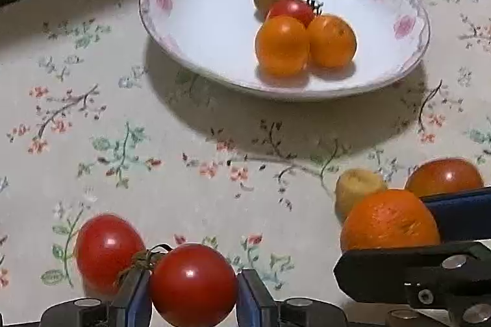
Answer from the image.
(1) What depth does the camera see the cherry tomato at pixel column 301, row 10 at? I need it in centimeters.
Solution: 28.5 centimeters
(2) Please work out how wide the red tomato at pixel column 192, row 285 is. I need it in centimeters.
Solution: 2.7 centimeters
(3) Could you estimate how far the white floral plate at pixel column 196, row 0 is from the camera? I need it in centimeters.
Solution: 32.3 centimeters
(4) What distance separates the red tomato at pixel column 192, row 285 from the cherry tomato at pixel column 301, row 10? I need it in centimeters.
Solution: 20.6 centimeters
